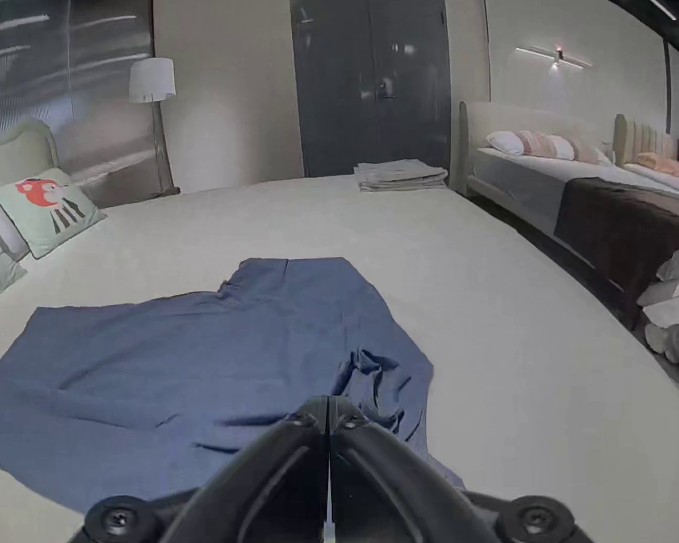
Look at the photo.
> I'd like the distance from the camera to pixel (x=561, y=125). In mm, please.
Pixel (x=561, y=125) sits about 2266 millimeters away.
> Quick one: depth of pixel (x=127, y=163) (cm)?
188 centimeters or so.
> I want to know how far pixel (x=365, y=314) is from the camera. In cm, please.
It's about 37 centimeters away.
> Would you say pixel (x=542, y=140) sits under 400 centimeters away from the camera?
Yes
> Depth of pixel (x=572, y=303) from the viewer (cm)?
Roughly 36 centimeters.
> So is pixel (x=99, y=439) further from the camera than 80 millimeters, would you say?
Yes
